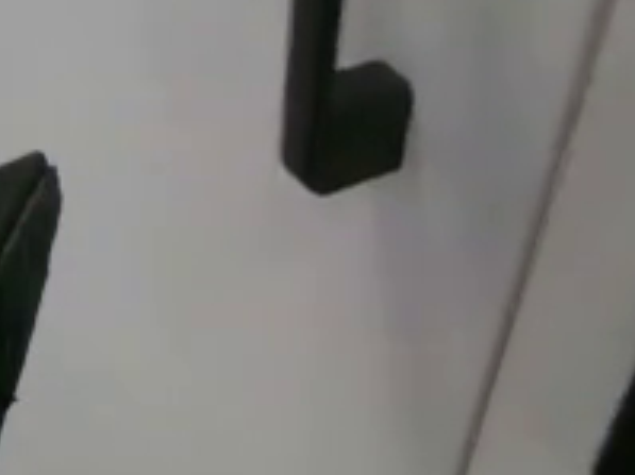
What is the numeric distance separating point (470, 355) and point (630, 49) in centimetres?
7.0

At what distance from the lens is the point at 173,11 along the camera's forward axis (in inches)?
9.01

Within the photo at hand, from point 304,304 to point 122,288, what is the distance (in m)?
0.11

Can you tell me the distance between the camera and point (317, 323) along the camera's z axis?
224 mm

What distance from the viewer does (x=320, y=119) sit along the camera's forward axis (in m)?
0.17

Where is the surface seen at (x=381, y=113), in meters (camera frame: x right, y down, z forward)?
(0.010, -0.020, 0.170)

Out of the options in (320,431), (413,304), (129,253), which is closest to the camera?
(413,304)

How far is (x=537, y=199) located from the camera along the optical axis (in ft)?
0.50

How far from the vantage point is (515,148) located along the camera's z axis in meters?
0.15

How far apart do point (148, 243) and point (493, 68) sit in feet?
0.52

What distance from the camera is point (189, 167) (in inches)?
9.88

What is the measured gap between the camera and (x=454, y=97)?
16.0cm

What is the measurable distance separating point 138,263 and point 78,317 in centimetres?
7.7

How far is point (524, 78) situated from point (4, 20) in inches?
8.88

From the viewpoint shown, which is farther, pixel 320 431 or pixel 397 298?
pixel 320 431

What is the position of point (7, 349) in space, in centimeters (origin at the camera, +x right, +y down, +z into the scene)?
(-3.1, 1.1, 10.6)

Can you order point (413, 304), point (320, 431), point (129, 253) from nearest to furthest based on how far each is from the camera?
1. point (413, 304)
2. point (320, 431)
3. point (129, 253)

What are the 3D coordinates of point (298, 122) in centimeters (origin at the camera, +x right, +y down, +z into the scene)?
(-0.3, -1.9, 17.0)

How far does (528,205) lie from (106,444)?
0.914 feet

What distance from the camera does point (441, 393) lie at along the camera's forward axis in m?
0.19

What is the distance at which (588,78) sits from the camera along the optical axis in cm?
13.6

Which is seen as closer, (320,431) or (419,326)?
(419,326)
